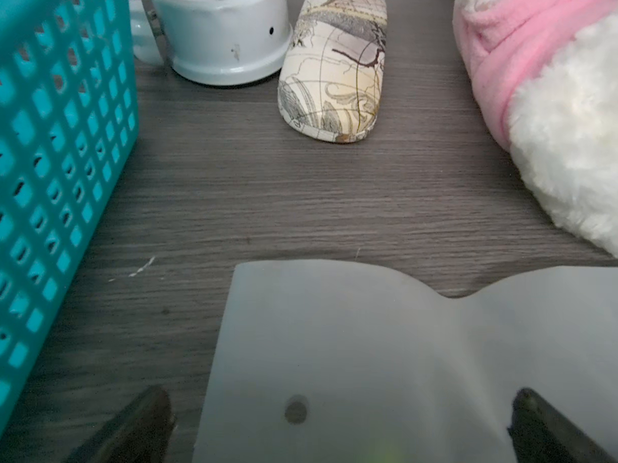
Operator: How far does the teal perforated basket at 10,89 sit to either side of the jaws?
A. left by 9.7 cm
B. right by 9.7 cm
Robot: A.
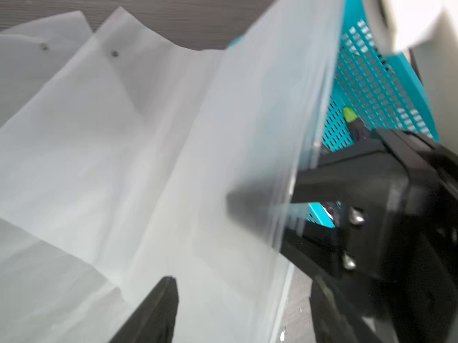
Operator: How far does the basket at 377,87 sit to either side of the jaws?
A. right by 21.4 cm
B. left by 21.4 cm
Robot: A.
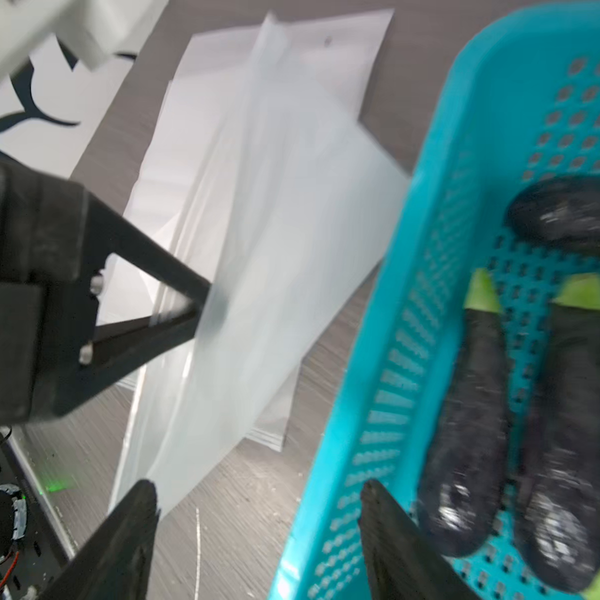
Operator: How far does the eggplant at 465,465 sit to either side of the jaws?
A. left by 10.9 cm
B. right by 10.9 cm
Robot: B.
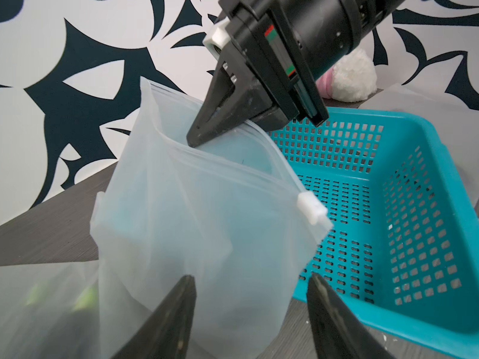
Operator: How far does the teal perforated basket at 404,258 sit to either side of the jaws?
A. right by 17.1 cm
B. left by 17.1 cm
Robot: A.
